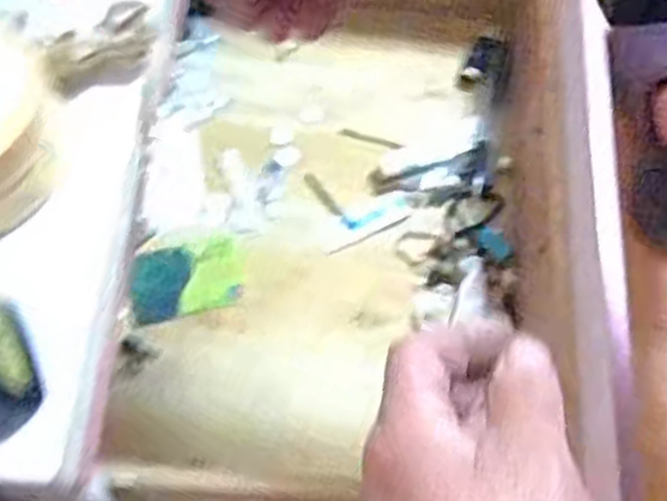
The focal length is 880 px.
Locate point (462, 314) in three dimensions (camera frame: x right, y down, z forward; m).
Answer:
(0.092, 0.046, 0.630)

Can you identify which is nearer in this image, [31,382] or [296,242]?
[31,382]

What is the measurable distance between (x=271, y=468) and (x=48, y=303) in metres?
0.24

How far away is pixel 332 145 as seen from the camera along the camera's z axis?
0.69 m

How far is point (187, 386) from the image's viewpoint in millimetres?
600

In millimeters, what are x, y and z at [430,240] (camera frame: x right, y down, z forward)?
(72, -8, 657)

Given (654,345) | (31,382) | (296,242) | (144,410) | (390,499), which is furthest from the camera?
(654,345)

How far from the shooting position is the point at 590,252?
1.792ft

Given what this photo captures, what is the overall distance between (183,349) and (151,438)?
2.48 inches

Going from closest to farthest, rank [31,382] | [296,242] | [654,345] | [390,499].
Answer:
[390,499]
[31,382]
[296,242]
[654,345]

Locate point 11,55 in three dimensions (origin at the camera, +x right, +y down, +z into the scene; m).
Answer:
(-0.146, -0.088, 0.401)

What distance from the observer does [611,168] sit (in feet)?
1.75

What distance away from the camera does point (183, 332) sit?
61.3cm

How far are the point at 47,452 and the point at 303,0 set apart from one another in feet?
0.75

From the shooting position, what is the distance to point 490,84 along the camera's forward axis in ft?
2.35

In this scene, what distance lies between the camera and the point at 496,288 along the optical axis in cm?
64.0

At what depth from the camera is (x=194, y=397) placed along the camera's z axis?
598 millimetres

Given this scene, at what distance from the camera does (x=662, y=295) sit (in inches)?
28.78

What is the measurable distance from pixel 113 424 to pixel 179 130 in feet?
0.76

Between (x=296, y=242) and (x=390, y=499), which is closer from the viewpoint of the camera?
(x=390, y=499)

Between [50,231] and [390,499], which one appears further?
[50,231]

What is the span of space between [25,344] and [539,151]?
390 millimetres

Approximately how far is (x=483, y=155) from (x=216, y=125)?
20.8 centimetres
